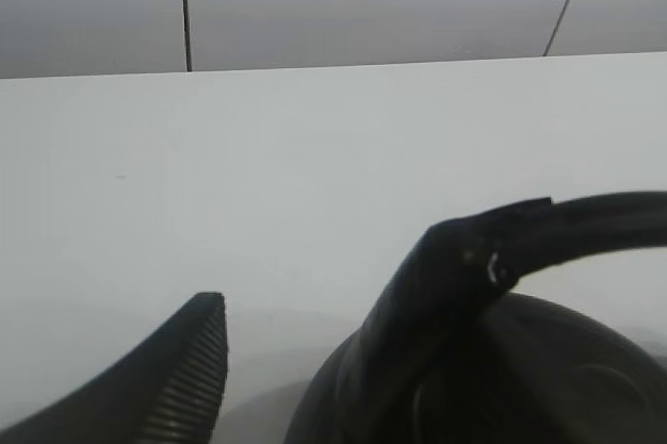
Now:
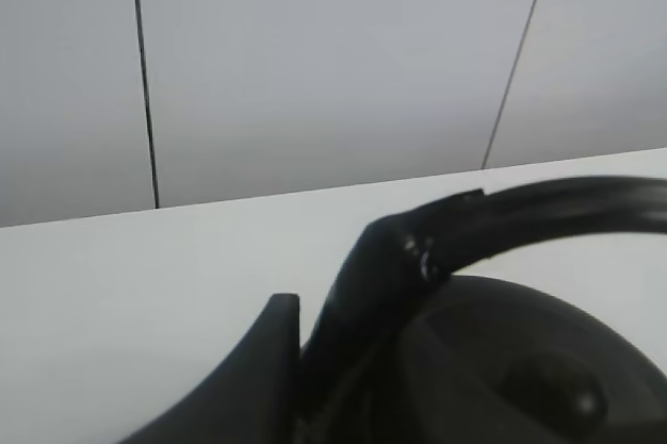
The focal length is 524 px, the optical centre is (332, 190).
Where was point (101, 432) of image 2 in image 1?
[116, 273]
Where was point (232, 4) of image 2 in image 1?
out of view
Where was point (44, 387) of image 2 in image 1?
[47, 225]
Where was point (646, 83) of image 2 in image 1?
out of view
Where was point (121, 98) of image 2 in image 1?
out of view
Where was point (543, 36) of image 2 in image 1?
out of view
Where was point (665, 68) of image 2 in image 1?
out of view
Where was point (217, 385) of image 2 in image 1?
on the gripper
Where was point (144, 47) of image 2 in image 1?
out of view
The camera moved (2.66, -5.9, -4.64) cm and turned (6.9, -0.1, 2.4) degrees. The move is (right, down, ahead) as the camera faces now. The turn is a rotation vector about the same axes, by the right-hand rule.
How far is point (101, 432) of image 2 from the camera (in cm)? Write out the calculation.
Match in image 1: (116, 273)
Lens distortion: small
Corrected for the turn = (116, 273) rotated by (-6.9, 0.1, -2.4) degrees = (116, 349)
Shift in y = 349 - 432 = -83 px
Pixels from centre = 349 - 190 = 159 px
Depth = (focal length * move down - pixels from centre * move ahead) / shift = (524 * (-5.9) - 159 * (-4.64)) / (-83) = (-3091.6 - (-737.76)) / (-83) = -2353.84 / (-83) = 28.4 cm
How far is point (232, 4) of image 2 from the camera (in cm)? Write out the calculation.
Match in image 1: out of view, so can't triangulate
Depth by eye ~ 46.1 cm
